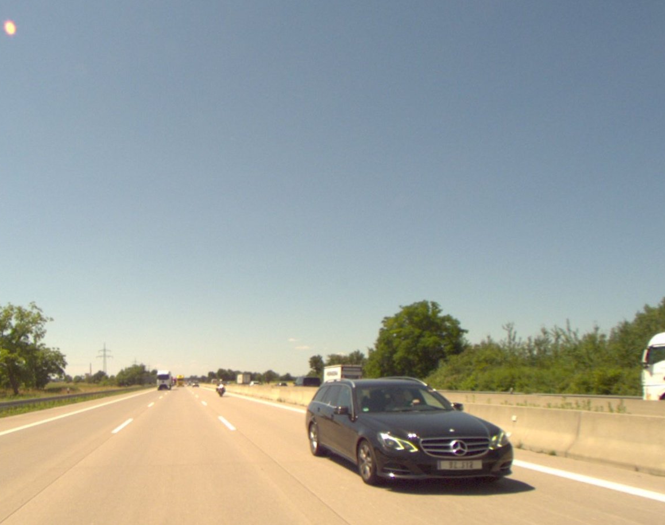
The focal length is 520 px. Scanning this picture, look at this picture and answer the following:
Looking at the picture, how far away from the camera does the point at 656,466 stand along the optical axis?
8.71 metres

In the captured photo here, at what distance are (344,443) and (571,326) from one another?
1905 inches

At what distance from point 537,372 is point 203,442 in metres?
46.2

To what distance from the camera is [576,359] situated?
52524 millimetres

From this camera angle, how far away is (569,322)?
54214mm

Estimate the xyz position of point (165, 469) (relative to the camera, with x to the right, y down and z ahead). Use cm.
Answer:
(-301, 372, 882)

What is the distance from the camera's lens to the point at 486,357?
65.0 meters

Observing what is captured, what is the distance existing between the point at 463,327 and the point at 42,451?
250ft

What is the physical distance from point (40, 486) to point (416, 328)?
73.8 metres

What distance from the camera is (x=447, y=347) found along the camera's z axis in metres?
80.8

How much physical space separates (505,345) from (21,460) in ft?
246

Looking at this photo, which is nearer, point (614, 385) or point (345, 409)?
point (345, 409)

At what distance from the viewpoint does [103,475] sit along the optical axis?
7.96 metres

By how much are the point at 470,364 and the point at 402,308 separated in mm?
17862

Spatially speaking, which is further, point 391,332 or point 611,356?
point 391,332

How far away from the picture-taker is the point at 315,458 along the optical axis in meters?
10.4

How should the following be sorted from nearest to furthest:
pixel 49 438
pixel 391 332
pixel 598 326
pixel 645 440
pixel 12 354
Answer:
1. pixel 645 440
2. pixel 49 438
3. pixel 12 354
4. pixel 598 326
5. pixel 391 332

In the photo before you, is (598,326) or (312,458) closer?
(312,458)

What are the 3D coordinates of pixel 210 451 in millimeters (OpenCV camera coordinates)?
(-2691, 4178, 11173)

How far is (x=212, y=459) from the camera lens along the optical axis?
9.98 metres

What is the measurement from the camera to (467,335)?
8513 cm

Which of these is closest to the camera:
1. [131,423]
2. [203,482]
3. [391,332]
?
[203,482]

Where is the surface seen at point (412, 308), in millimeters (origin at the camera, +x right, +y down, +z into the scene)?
(10098, 6748, 80272)
